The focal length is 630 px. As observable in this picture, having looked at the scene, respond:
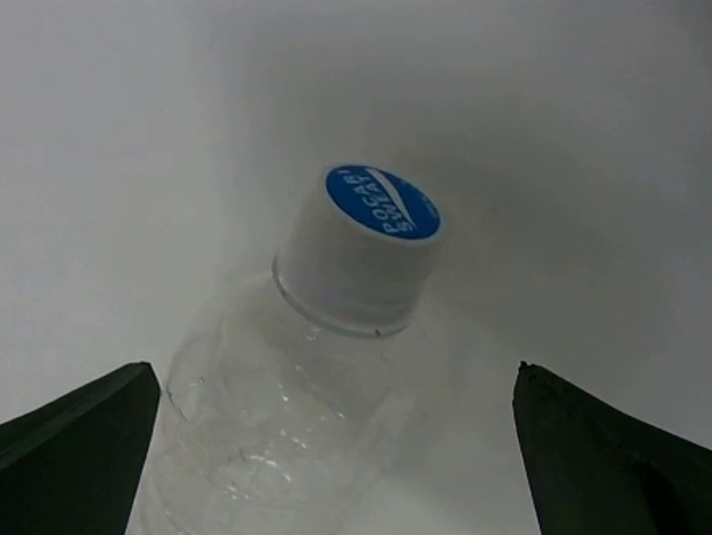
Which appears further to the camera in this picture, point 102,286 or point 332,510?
point 332,510

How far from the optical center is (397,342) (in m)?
0.187

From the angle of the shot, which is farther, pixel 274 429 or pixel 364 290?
pixel 274 429

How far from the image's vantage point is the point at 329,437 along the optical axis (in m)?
0.209

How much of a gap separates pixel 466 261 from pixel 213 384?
9.3 cm

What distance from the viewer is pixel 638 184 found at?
14.9 cm

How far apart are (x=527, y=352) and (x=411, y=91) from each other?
8.4cm

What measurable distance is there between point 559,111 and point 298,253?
7.2 centimetres

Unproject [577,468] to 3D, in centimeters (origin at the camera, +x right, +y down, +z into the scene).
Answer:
(3.8, 3.5, 10.7)

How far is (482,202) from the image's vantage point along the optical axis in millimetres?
157

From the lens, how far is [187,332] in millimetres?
196

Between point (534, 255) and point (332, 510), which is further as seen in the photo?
point (332, 510)

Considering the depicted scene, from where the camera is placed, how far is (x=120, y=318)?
0.645 feet

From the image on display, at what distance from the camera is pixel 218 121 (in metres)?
0.154

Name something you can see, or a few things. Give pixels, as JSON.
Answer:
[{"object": "clear unlabelled bottle", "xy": [264, 477]}]

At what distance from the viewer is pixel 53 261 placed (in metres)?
0.187

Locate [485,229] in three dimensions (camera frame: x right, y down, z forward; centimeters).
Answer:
(3.3, -0.9, 16.2)

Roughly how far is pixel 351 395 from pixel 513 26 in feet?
0.386
